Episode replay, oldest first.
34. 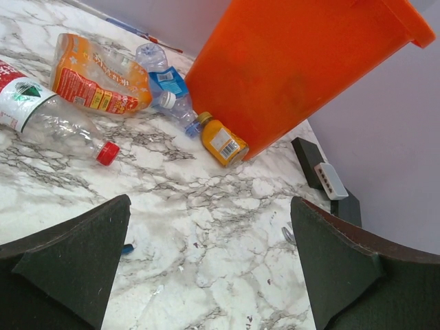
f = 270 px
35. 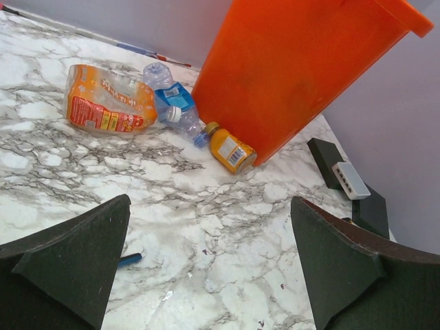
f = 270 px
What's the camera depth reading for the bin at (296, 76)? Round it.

Around 46 cm.

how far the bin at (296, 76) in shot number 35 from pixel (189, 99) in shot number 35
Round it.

Around 23 cm.

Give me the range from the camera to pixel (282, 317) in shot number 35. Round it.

Around 43 cm.

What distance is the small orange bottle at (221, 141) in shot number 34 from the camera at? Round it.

Around 52 cm.

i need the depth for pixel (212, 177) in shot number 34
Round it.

Around 52 cm.

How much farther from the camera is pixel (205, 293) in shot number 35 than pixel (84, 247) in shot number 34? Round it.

29 cm.

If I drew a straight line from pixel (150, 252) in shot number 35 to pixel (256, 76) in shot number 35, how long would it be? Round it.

Around 35 cm.

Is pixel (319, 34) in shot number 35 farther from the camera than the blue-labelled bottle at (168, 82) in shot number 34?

No.

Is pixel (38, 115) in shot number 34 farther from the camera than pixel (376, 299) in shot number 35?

Yes.

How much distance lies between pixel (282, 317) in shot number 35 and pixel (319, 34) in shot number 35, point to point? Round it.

Around 44 cm.

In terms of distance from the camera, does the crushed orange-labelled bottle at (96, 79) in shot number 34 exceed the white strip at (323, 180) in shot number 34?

No.

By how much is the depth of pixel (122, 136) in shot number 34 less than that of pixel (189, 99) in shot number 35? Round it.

14 cm.

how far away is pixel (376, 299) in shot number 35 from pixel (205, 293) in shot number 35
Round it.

Around 36 cm.

